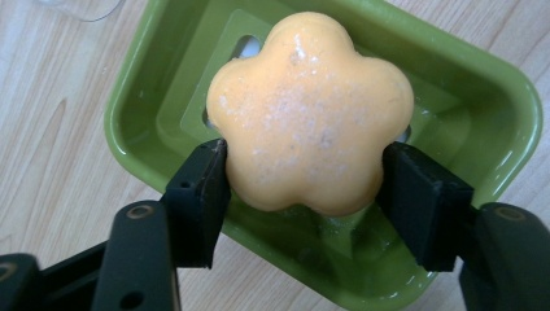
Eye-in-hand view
[request] Is the green dish near [476, 122] neither left of the centre nor in the exact middle of the photo?
Options: yes | no
[reply] yes
[request] Is a small leftward camera yaw a good way to centre the green dish near [476, 122]?
Options: no | yes
[reply] no
